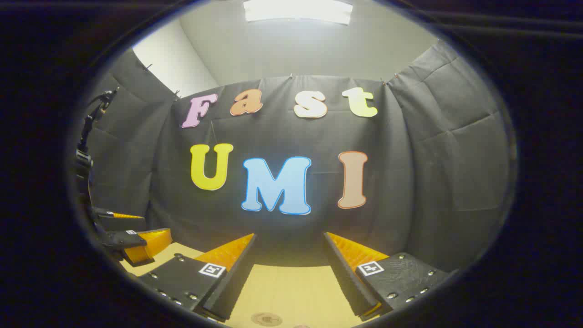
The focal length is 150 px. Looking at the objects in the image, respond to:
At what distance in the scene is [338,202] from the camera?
591 millimetres

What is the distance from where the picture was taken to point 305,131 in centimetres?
66.9

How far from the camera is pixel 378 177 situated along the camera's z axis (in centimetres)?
59.3

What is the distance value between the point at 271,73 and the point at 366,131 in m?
1.406

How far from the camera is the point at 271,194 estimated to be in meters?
0.632

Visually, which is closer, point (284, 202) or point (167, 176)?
point (284, 202)

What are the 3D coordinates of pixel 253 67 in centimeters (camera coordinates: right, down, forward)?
(-38.9, -142.4, 122.4)

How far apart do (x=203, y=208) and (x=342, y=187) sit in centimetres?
69.5

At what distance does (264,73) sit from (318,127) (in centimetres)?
133.7

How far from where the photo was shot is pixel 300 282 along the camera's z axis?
1.560ft

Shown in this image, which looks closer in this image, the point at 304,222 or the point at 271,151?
the point at 304,222

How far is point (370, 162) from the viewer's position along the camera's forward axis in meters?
0.611

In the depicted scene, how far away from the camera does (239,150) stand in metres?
0.710

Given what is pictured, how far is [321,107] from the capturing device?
2.294ft

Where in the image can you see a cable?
(86, 137)

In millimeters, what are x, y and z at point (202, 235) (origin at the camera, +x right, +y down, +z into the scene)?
(-469, 361, 674)

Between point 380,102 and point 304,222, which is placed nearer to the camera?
point 304,222

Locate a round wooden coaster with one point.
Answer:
(266, 319)

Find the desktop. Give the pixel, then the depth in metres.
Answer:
(291, 287), 0.441 metres

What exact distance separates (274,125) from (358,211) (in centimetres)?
59.7
